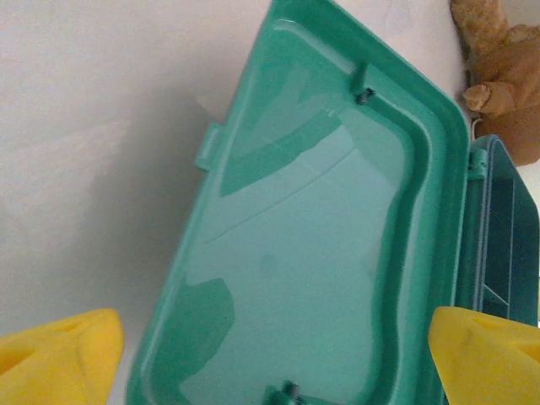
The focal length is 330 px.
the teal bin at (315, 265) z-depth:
7 inches.
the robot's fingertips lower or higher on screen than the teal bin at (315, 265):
Lower.
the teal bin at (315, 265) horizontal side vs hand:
Right.
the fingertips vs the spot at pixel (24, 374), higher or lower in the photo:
Higher.
